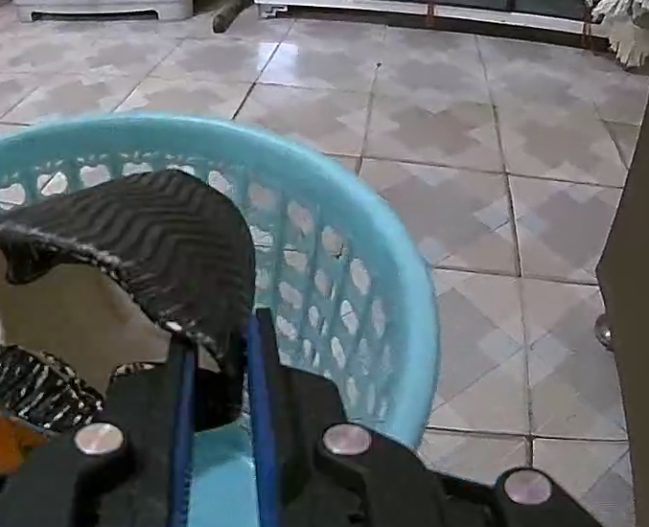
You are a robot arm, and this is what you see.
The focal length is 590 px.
I'd like to know which is nearer the camera: the basket @ x=341, y=233 or pixel x=492, y=252. If it isn't there, say "missing". basket @ x=341, y=233
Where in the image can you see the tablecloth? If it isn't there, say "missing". missing
Point to a dark strip. If it isn't there, say "missing". x=111, y=252
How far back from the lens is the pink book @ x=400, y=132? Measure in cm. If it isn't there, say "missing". missing
